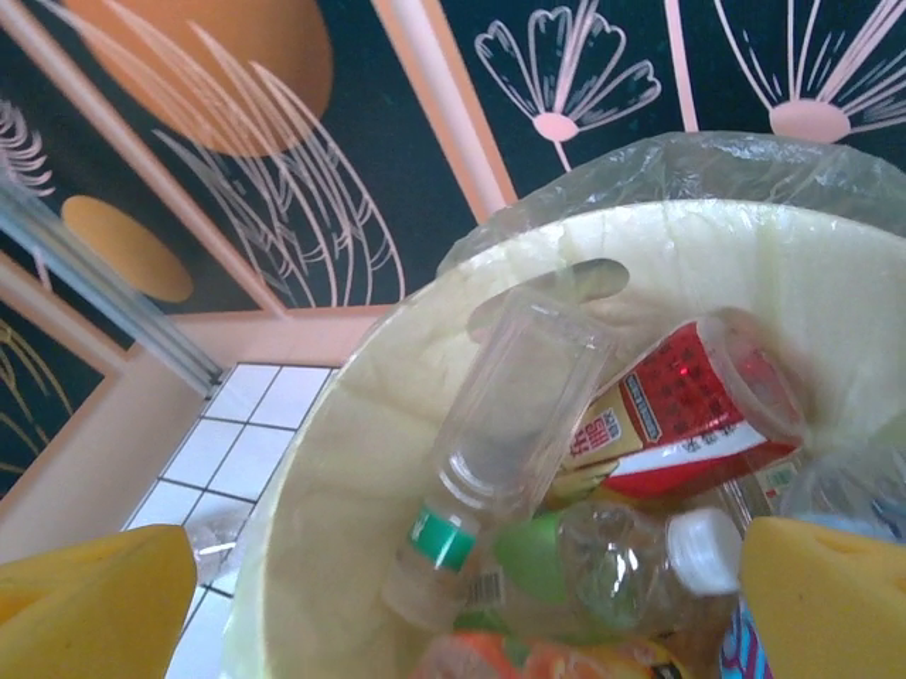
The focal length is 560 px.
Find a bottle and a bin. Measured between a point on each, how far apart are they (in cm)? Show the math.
Bottle: pixel (501, 442), depth ~ 26.4 cm
Bin: pixel (790, 260), depth ~ 23.0 cm
Difference across the image ~ 14.2 cm
Depth difference = 26.4 - 23.0 = 3.4 cm
Straight-line distance = sqrt(difference across the image**2 + depth difference**2) = sqrt(14.2**2 + 3.4**2) = 14.6 cm
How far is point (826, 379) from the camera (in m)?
0.254
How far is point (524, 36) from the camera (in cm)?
33.7
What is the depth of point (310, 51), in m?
0.394
